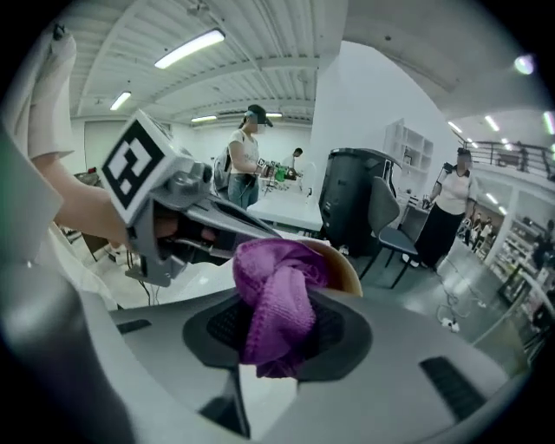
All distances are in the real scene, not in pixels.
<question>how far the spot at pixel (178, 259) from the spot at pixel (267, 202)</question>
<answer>Straight line: 814 millimeters.</answer>
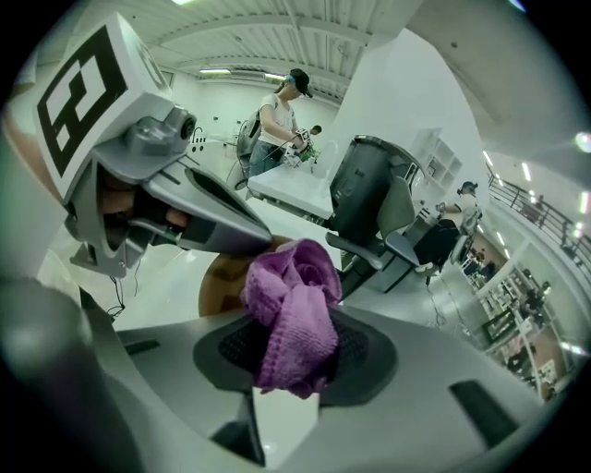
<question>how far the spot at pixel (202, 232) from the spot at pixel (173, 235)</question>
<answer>Straight line: 19 millimeters.</answer>
